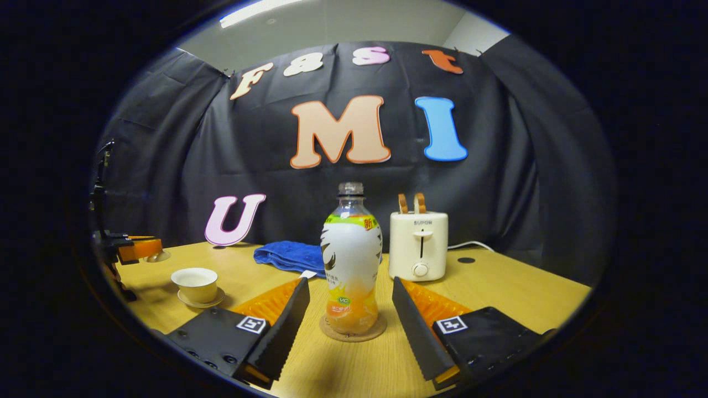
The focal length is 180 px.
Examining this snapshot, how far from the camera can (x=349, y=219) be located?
165mm

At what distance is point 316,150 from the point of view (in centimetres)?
62.3

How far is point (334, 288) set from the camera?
0.17 m

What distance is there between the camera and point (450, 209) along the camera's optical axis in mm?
560

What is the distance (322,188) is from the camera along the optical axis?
0.63 metres

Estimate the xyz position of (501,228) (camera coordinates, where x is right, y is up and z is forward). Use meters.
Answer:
(0.582, -0.109, 0.517)

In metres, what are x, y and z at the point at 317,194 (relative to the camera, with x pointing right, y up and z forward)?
(-0.134, 0.037, 0.631)

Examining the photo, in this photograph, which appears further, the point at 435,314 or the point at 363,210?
the point at 363,210

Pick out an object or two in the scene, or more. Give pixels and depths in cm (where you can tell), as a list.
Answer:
- water bottle [352, 260]
- coaster [352, 333]: 17.9 cm
- teacup [194, 283]

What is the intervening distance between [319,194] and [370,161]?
22.7 cm

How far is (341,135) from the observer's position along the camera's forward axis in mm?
604

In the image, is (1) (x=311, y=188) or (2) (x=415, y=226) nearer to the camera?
(2) (x=415, y=226)

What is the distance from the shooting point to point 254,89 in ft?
2.10

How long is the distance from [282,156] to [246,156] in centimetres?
20.0

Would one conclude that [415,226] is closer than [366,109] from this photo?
Yes

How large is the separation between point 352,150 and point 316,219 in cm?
31.5

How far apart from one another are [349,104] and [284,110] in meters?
0.29

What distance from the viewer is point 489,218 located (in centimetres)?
53.1
